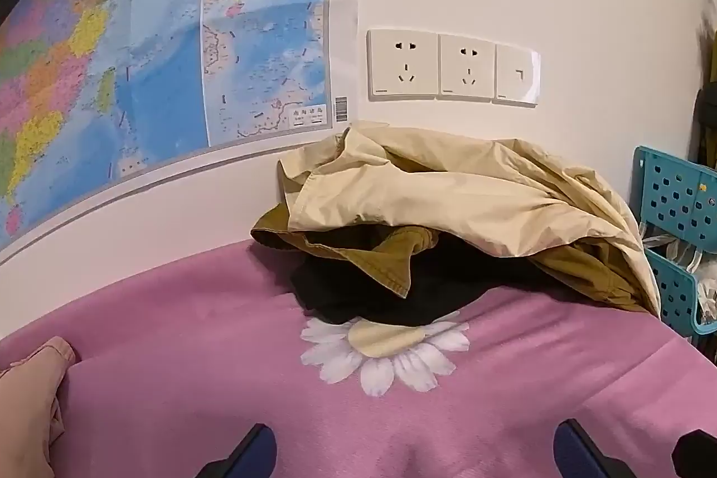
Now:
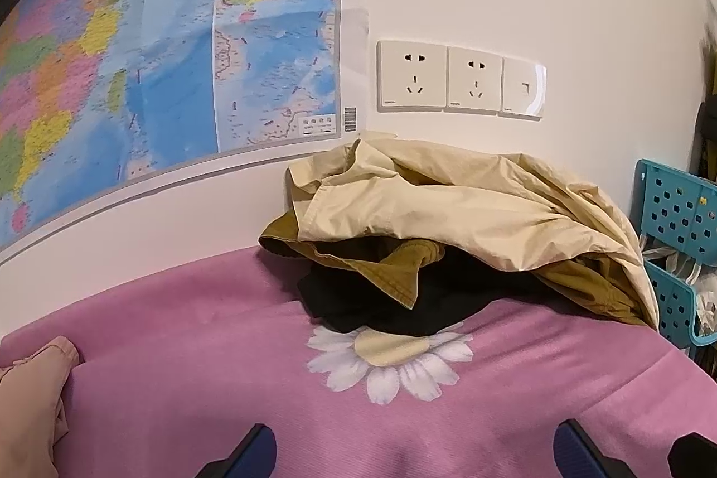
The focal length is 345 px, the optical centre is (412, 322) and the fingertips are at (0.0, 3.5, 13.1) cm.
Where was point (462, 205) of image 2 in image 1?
[455, 191]
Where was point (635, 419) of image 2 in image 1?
[641, 407]
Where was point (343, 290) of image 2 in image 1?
[337, 282]
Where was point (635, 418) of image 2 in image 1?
[640, 406]
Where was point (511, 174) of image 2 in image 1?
[506, 160]
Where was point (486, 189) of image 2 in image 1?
[480, 175]
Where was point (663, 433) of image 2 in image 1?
[669, 424]
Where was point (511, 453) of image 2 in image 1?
[512, 445]
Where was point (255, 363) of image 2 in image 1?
[250, 358]
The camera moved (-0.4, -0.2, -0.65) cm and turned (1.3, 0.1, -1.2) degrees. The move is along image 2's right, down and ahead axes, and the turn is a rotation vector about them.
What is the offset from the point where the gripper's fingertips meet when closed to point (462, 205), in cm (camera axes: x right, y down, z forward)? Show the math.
Same point in image 1: (455, 191)
Lens distortion: small
Without the rotation = (455, 191) rotated by (-1.3, -0.1, 1.2) degrees = (457, 201)
Disparity in x = 457 − 462 = -5 px, too small to triangulate
Estimated depth ≈ 28.1 cm
Right of the camera ≈ 4.3 cm
Down from the camera ≈ -10.0 cm
Offset = (right, down, depth) − fingertips = (4.3, -10.0, 28.1) − (0.0, 3.5, 13.1) = (4.3, -13.5, 15.0) cm
If I closed now, would that point be between the fingertips? no
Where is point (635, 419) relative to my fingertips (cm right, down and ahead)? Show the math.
Same point in image 1: (641, 407)
Lens distortion: too large to triangulate
Estimated depth ≈ 21.7 cm
Right of the camera ≈ 17.3 cm
Down from the camera ≈ 7.5 cm
Offset = (right, down, depth) − fingertips = (17.3, 7.5, 21.7) − (0.0, 3.5, 13.1) = (17.3, 4.0, 8.6) cm
If I closed now, would that point be between the fingertips? no
